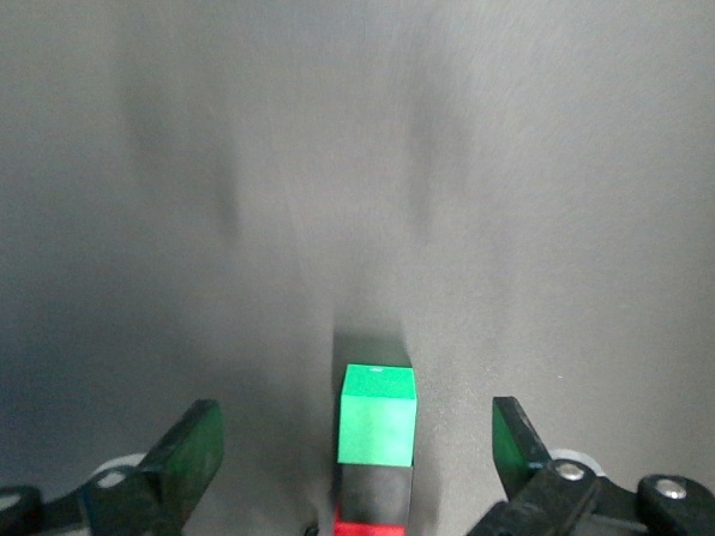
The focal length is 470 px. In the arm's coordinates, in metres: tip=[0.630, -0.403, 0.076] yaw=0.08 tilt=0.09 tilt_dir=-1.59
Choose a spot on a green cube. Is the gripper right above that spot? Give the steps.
Green cube: at (377, 421)
Spot straight below the gripper: (369, 343)
Gap right in the picture ~ 0.005 m
Gap up in the picture ~ -0.021 m
Picture right, in the arm's axes = (cos(yaw), sin(yaw)) = (cos(0.08), sin(0.08)) = (0.997, 0.080)
Picture up, in the arm's axes = (-sin(yaw), cos(yaw)) = (-0.080, 0.997)
Move = gap right * picture right + gap up * picture up = 0.005 * (0.997, 0.080) + (-0.021) * (-0.080, 0.997) = (0.007, -0.021) m
New position = tip + move = (0.630, -0.403) + (0.007, -0.021) = (0.637, -0.424) m
Length of the move = sqrt(0.007**2 + (-0.021)**2) = 0.022 m
Lined up (within 0.02 m)? 0.022 >= 0.02, so no
